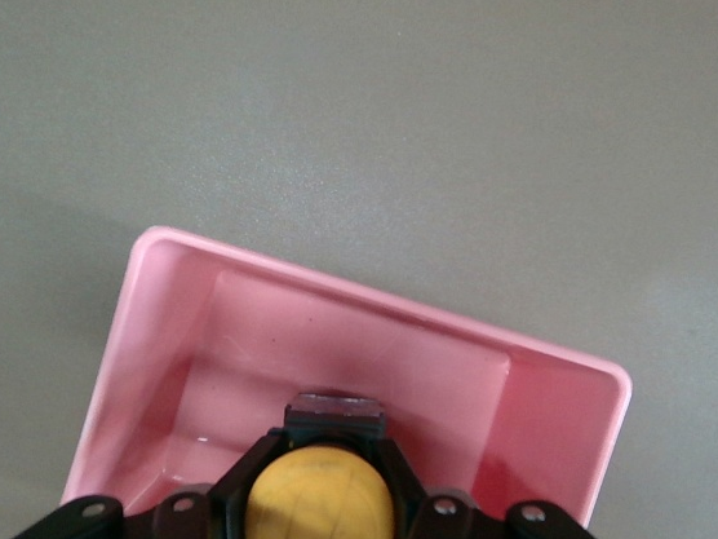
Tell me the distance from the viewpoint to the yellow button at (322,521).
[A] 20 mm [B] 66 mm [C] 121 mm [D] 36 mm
[C] 121 mm
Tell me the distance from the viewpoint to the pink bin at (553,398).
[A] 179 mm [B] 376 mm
[A] 179 mm
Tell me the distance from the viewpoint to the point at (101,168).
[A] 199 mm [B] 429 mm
[A] 199 mm
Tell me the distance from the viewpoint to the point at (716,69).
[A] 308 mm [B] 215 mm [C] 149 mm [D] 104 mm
[B] 215 mm
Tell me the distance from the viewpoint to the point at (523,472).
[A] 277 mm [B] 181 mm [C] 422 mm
[B] 181 mm
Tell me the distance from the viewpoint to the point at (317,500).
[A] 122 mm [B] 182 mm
[A] 122 mm
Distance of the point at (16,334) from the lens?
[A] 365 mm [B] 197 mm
[B] 197 mm
